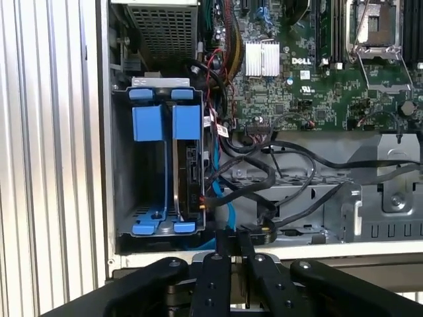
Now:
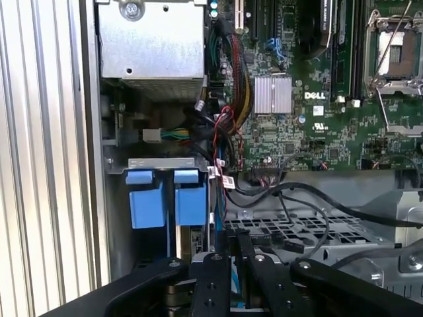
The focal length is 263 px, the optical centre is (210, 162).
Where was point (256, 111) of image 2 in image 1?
[248, 74]
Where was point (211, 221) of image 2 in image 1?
[206, 158]
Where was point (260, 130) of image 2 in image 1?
[251, 92]
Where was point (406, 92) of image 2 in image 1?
[384, 57]
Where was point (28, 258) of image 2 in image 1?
[34, 215]
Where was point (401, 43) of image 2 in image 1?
[378, 14]
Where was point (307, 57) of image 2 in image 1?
[292, 20]
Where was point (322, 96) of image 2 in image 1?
[308, 62]
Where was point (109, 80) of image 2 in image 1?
[116, 11]
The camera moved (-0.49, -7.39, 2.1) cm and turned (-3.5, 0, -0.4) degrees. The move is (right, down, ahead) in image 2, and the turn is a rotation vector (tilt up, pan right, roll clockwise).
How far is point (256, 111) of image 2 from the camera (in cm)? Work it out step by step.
Same point in image 1: (248, 74)
Lens distortion: small
Without the rotation = (248, 74) rotated by (3.5, 0, 0.4) degrees = (250, 56)
Parallax in y = 56 - 111 = -55 px
Pixels from centre = 56 - 162 = -106 px
Depth = (focal length · move down - pixels from centre · move ahead) / parallax = (263 · (-7.39) - (-106) · 2.1) / (-55) = (-1943.57 - (-222.6)) / (-55) = -1720.97 / (-55) = 31.3 cm
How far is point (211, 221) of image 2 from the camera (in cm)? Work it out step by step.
Same point in image 1: (206, 158)
Lens distortion: small
Without the rotation = (206, 158) rotated by (3.5, 0, 0.4) degrees = (206, 142)
Parallax in y = 142 - 221 = -79 px
Pixels from centre = 142 - 162 = -20 px
Depth = (focal length · move down - pixels from centre · move ahead) / parallax = (263 · (-7.39) - (-20) · 2.1) / (-79) = (-1943.57 - (-42)) / (-79) = -1901.57 / (-79) = 24.1 cm
